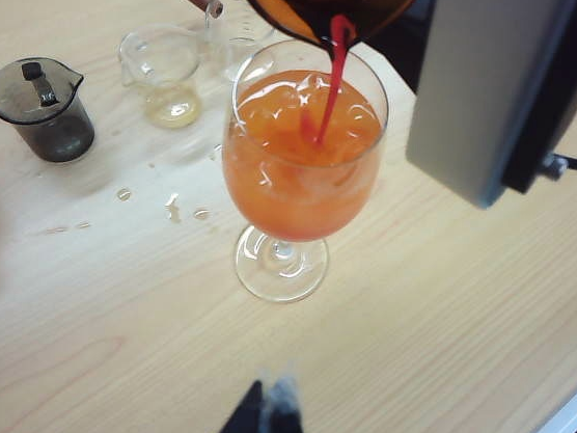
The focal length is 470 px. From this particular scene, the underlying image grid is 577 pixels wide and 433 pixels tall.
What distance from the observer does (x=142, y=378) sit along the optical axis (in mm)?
330

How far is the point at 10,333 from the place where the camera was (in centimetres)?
33.6

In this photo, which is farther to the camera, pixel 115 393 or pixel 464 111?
pixel 115 393

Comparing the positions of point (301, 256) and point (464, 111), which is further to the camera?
point (301, 256)

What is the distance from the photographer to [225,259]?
36.8 cm

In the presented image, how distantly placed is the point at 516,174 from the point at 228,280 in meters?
0.286

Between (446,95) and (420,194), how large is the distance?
1.054 ft

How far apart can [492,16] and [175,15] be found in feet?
1.445

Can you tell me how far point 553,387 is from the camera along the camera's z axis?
0.346m

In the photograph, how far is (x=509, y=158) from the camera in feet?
0.308

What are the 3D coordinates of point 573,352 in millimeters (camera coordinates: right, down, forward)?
(221, 106, 358)

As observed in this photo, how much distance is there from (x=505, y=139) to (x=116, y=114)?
38.1cm

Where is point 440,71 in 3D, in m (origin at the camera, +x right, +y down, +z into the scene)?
(0.030, -0.029, 0.092)

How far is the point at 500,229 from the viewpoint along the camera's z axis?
39.6 cm

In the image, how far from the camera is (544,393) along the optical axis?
1.128 feet

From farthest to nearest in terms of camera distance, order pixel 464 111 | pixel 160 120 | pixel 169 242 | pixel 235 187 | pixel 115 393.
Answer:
pixel 160 120 → pixel 169 242 → pixel 115 393 → pixel 235 187 → pixel 464 111

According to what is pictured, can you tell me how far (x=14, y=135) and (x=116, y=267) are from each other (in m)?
0.146

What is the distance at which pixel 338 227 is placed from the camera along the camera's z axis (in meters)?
0.226

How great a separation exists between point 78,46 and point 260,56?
0.309 m

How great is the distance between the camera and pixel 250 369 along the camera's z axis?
33.6 cm

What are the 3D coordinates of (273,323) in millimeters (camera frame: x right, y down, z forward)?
(-11, 79, 350)

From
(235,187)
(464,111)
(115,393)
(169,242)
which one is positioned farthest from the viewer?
(169,242)

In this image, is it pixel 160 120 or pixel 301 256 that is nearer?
pixel 301 256
